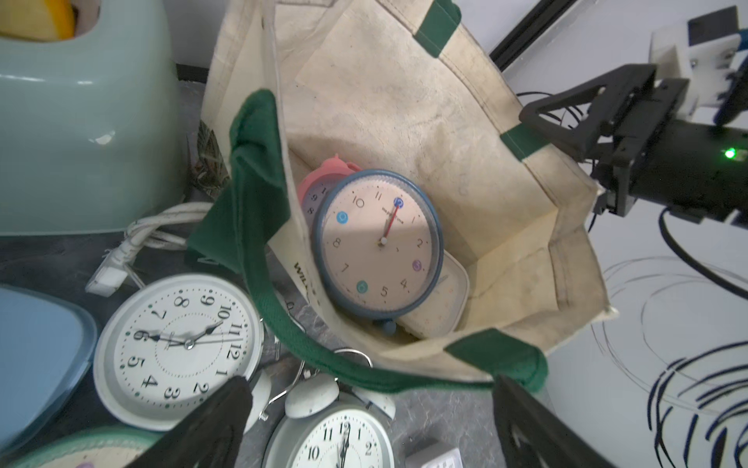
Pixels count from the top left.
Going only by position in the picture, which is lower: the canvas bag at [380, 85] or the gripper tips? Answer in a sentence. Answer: The gripper tips are lower in the picture.
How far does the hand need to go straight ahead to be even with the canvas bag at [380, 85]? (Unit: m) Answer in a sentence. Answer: The fingertips would draw level with the canvas bag at [380, 85] after a forward move of 0.249 meters.
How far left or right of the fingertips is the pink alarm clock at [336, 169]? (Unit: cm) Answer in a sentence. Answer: The lateral shift required before the jaws line up with the pink alarm clock at [336, 169] is 4.1 centimeters left.
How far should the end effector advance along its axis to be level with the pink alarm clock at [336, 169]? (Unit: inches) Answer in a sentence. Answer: In the pointing direction, the distance still to close between the jaws and the pink alarm clock at [336, 169] is 9.5 inches.
